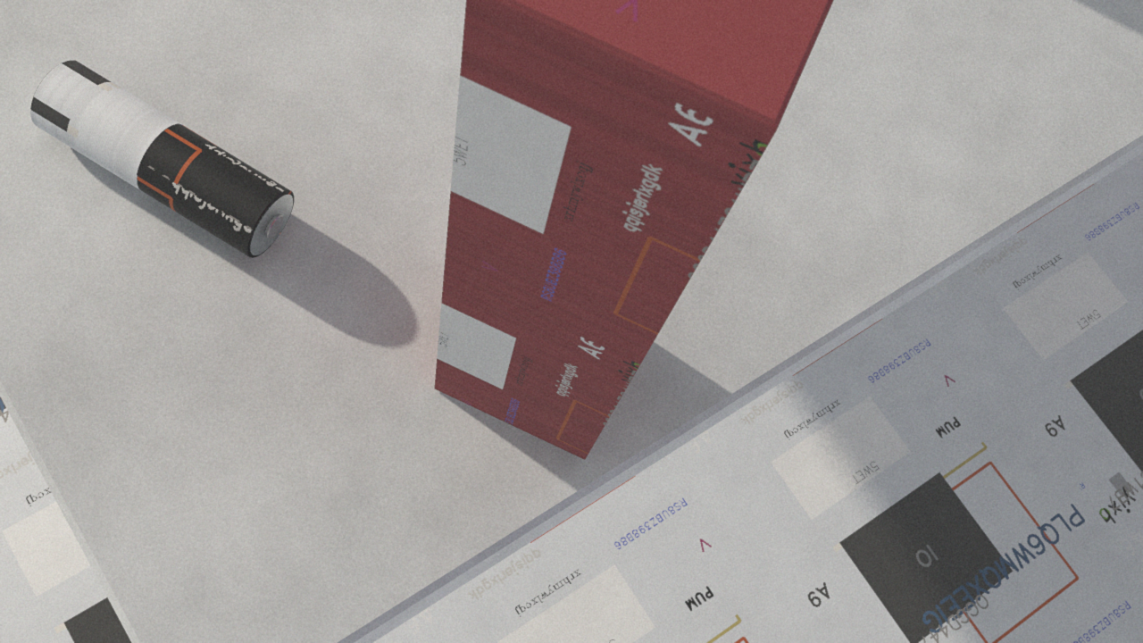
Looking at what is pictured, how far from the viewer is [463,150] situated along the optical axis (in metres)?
0.195

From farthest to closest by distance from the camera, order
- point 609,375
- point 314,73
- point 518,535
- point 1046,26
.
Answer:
point 1046,26, point 314,73, point 518,535, point 609,375

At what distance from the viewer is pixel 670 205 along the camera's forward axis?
0.598 feet

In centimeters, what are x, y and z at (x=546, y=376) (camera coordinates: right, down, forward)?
(-0.6, 1.3, 27.3)

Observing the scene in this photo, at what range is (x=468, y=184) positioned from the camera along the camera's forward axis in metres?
0.205

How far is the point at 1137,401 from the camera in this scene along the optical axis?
113.8cm

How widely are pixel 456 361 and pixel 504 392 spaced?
0.59 inches

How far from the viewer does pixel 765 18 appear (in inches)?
6.27

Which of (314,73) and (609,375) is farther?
(314,73)

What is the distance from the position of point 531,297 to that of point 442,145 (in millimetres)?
122

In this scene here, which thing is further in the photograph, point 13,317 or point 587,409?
point 13,317

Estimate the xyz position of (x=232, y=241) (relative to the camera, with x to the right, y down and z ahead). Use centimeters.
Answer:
(-8.9, -2.1, 31.3)

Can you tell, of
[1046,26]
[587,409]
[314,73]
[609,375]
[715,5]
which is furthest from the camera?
[1046,26]

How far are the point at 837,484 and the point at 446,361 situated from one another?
0.832 m

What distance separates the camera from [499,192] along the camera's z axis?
202 mm

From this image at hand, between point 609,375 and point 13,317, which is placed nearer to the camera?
point 609,375

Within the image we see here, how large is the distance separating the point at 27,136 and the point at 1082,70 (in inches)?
12.72

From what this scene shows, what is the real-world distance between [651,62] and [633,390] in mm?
180

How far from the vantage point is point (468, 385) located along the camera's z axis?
303 millimetres

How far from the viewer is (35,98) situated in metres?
0.313

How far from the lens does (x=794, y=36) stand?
159 mm

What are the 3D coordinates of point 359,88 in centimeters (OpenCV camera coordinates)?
(-6.2, -6.8, 34.8)

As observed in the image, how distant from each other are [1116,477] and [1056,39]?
83.4 centimetres
